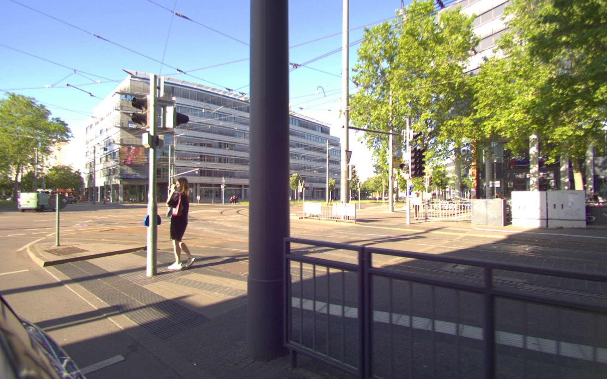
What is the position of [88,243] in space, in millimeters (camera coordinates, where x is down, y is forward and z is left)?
(1619, 9594, 6397)

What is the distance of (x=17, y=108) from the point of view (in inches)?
2251

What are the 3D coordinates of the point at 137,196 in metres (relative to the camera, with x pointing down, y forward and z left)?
(1.76, 67.95, 34.85)

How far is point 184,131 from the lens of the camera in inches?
2675

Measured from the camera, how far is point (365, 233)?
1228 centimetres

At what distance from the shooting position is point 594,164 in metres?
43.3

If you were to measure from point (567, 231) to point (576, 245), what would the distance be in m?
2.71

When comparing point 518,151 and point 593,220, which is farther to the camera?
point 518,151

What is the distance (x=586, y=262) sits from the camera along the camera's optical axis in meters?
6.59

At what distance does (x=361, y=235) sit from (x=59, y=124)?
7229 cm

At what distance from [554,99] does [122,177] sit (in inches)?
2657

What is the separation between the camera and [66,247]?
8.05 meters

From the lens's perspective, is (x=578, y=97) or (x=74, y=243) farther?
(x=578, y=97)

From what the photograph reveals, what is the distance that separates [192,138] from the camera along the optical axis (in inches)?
2724

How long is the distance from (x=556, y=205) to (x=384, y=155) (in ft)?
65.0

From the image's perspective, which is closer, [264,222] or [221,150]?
[264,222]

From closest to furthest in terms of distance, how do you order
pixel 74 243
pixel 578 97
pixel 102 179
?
pixel 74 243 → pixel 578 97 → pixel 102 179

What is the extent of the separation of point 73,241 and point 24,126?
5831 cm

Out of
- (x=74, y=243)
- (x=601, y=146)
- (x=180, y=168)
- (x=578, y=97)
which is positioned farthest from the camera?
(x=180, y=168)

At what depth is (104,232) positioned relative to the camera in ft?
42.0

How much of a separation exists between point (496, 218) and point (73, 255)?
14639mm

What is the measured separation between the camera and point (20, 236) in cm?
1168

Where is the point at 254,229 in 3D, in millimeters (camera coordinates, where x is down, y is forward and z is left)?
(1777, 14096, 1997)
